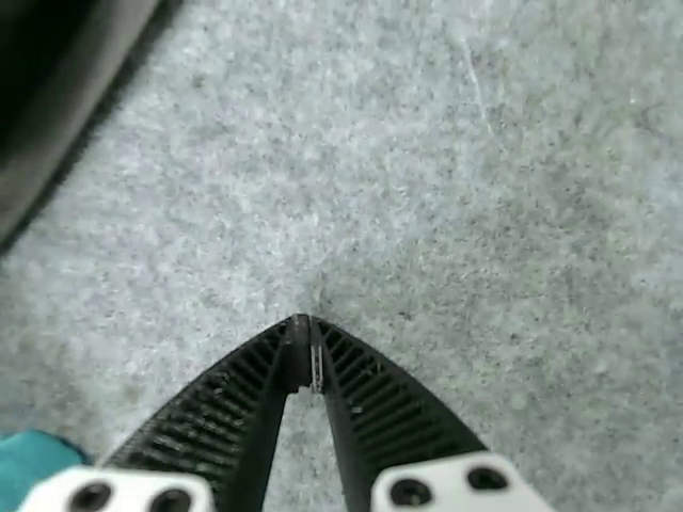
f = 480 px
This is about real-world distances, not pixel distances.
spatial distance point 263,38 to point 210,374: 3.4 in
spatial distance point 527,363 to point 544,20: 3.6 in
spatial distance point 660,334 to point 444,367: 2.3 in
distance from camera to point 668,178: 5.0 in
point 660,334 depth value: 5.1 in
farther object (point 527,363 | point 210,374): point 527,363
